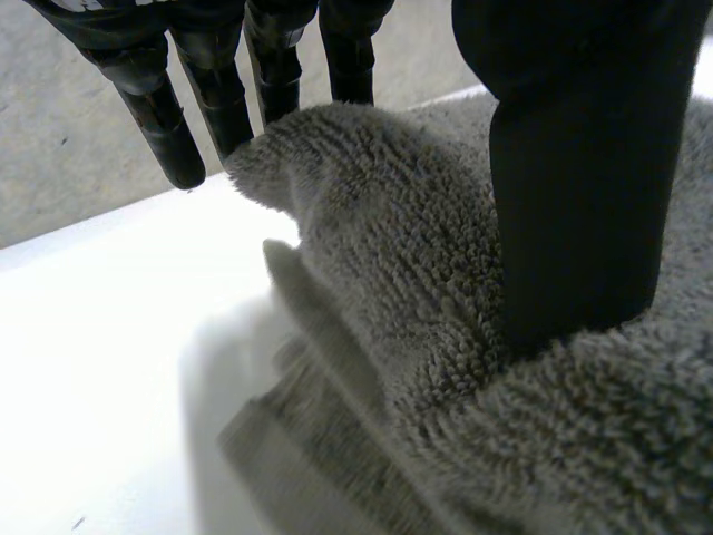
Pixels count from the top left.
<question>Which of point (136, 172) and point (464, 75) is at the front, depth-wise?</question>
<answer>It looks like point (136, 172) is nearer.</answer>
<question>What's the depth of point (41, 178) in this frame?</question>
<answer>Roughly 0.555 meters from the viewpoint.</answer>
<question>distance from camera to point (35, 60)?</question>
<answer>Roughly 0.515 meters.</answer>
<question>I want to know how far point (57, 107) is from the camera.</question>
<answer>0.538 meters from the camera.</answer>
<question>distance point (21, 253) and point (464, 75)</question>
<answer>approx 0.709 meters</answer>
